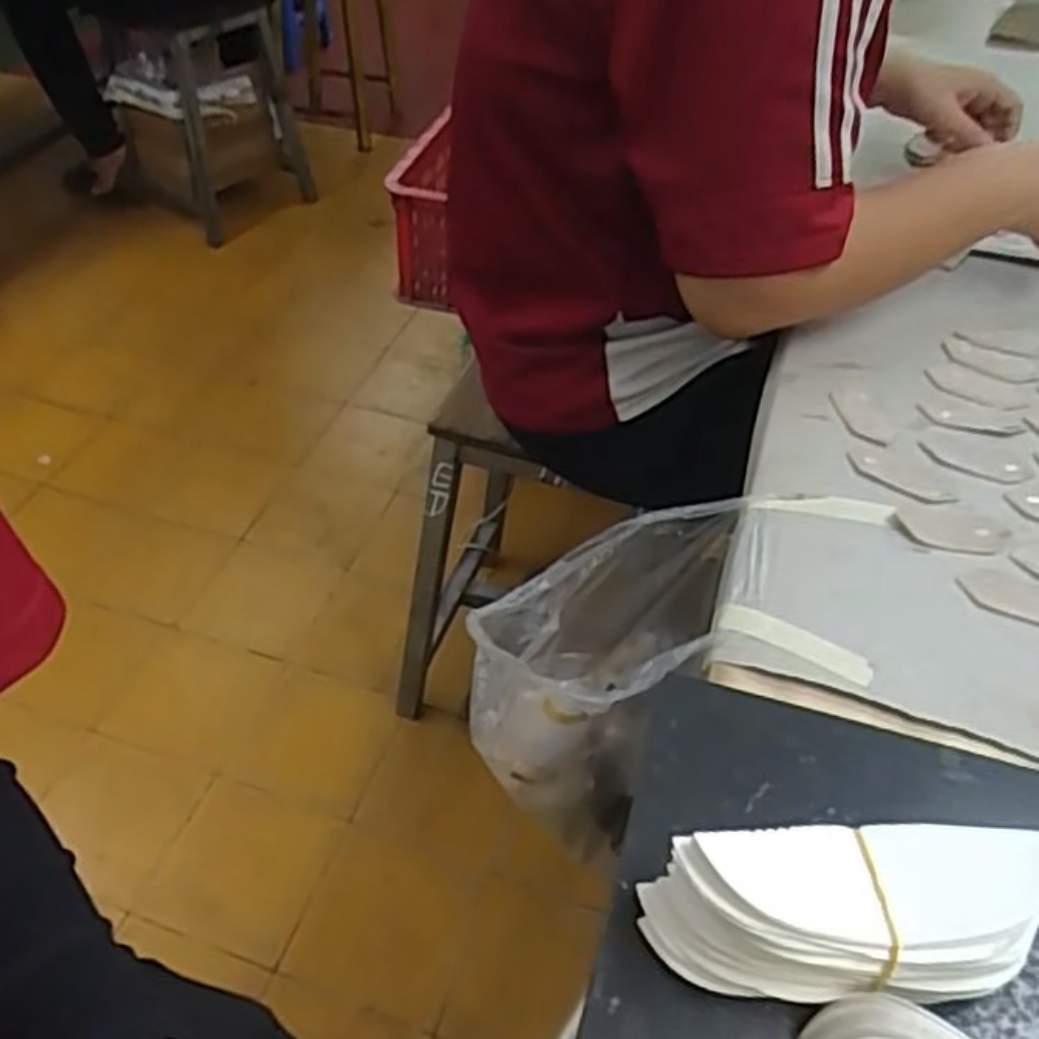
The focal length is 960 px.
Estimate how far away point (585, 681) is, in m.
0.631
